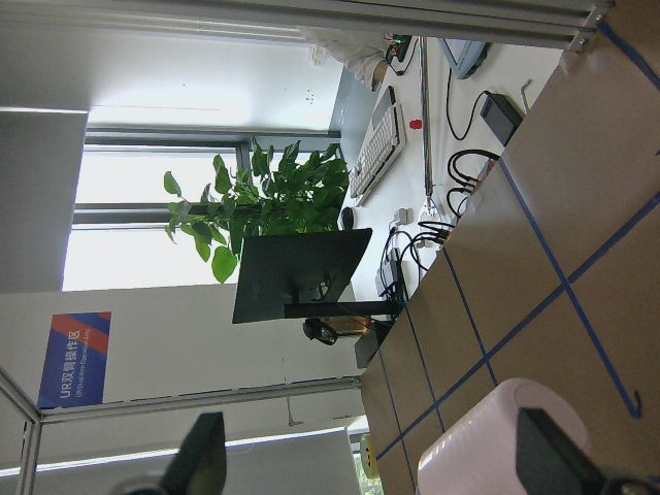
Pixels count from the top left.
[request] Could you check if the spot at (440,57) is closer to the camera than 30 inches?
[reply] no
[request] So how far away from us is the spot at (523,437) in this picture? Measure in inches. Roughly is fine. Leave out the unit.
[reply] 6
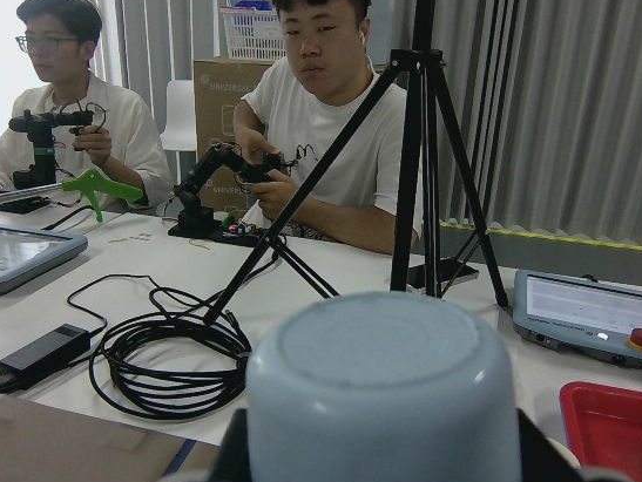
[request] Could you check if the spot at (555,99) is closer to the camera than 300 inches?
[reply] yes
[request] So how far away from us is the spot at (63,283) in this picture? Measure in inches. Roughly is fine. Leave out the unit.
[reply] 38
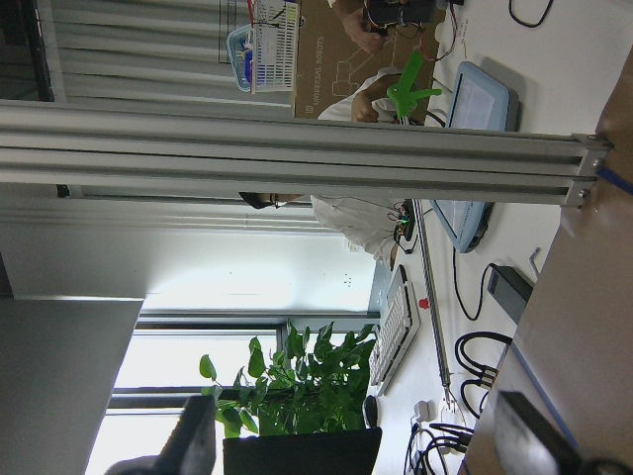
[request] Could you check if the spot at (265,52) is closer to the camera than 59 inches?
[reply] no
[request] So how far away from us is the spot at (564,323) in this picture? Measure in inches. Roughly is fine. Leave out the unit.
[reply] 19
